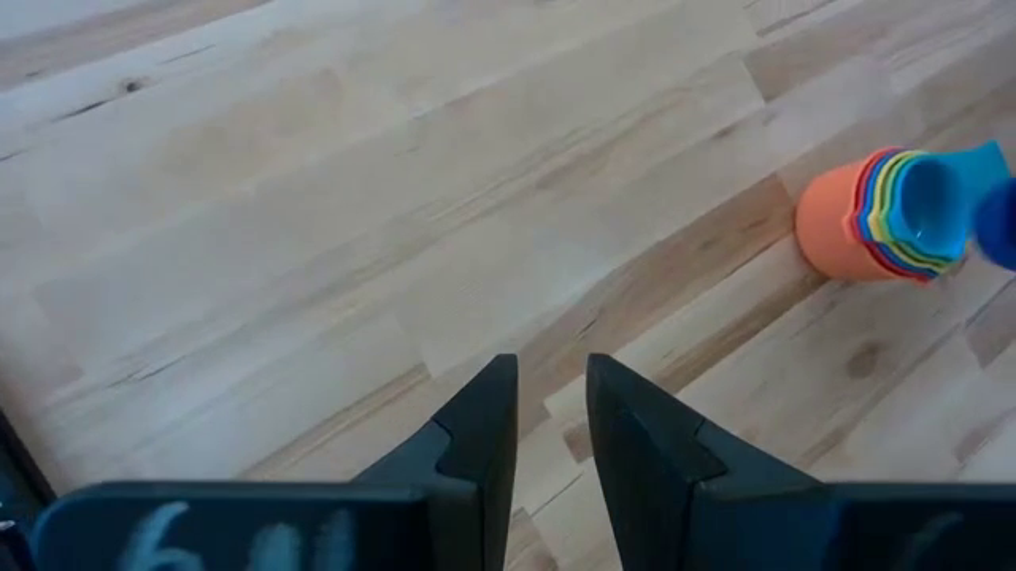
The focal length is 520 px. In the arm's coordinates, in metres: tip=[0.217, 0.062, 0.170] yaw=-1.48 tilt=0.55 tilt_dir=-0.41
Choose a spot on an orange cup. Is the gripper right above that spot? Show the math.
Orange cup: at (837, 254)
Spot straight below the gripper: (437, 365)
Error right in the picture ≈ 0.252 m
Error up in the picture ≈ 0.069 m
Picture right, in the arm's axes = (cos(yaw), sin(yaw)) = (cos(-1.48), sin(-1.48)) = (0.091, -0.996)
Picture up, in the arm's axes = (-sin(yaw), cos(yaw)) = (0.996, 0.091)
Move = error right × picture right + error up × picture up = 0.252 × (0.091, -0.996) + 0.069 × (0.996, 0.091) = (0.092, -0.245) m
Goal = tip + move = (0.217, 0.062) + (0.092, -0.245) = (0.309, -0.183) m
Length of the move = √(0.092² + (-0.245)²) = 0.262 m
Lined up (within 0.02 m)? 0.262 ≥ 0.02, so no
